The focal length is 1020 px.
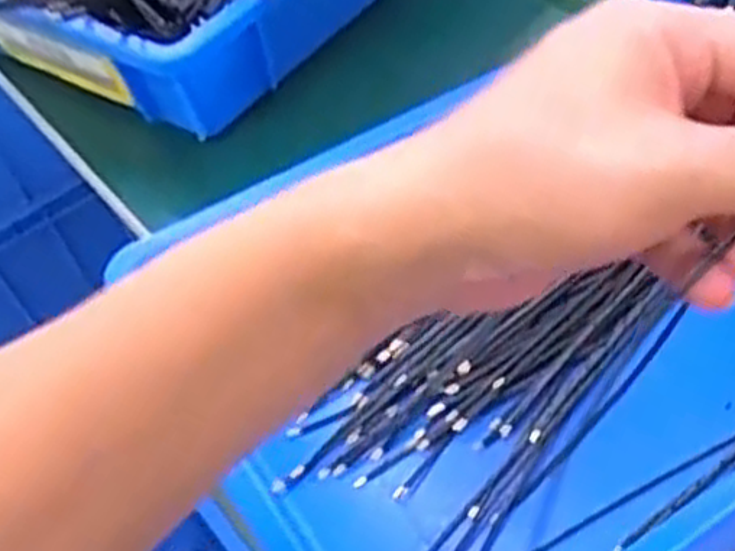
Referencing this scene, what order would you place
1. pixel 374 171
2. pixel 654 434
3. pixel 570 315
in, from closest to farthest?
pixel 374 171 → pixel 654 434 → pixel 570 315

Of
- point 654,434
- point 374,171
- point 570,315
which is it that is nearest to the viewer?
point 374,171

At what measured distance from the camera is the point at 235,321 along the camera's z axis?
28.1 cm

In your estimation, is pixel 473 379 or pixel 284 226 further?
pixel 473 379

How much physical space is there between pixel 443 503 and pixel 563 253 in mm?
221

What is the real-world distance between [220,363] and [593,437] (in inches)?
9.75

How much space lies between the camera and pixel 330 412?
0.52 metres

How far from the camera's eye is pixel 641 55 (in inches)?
10.87

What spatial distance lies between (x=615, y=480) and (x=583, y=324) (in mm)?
94

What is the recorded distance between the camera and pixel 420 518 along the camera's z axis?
0.47 meters

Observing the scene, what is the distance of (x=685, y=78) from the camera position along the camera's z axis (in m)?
0.29

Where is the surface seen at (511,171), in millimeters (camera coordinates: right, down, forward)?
(39, -28, 273)

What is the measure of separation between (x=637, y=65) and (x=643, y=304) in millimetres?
271

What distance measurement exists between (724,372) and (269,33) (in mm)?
370

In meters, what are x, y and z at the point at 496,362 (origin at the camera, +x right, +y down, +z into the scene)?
(0.066, 0.044, 0.518)

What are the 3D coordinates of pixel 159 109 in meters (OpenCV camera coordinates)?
(-0.127, -0.104, 0.697)

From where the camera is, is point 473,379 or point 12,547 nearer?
point 12,547

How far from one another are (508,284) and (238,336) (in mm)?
76

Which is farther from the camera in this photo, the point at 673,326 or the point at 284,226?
the point at 673,326

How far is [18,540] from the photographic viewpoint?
0.29m

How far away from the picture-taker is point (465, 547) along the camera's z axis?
456 millimetres

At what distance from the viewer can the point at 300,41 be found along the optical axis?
2.404 feet

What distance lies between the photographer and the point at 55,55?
769 mm
